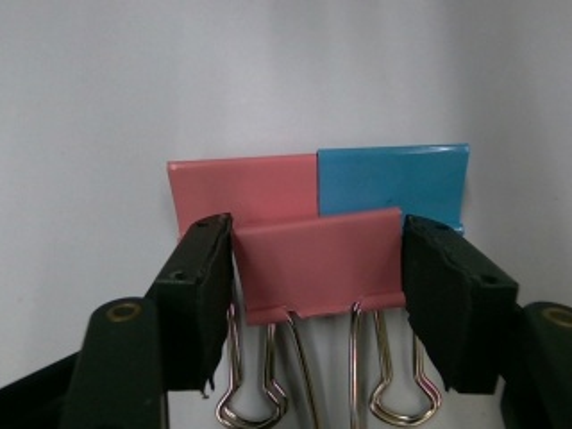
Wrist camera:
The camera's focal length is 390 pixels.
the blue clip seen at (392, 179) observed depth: 10 centimetres
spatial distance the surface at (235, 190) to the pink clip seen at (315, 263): 3 centimetres
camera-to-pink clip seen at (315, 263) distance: 9 centimetres
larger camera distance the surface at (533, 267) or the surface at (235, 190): The surface at (533, 267)
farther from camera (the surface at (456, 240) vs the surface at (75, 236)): The surface at (75, 236)
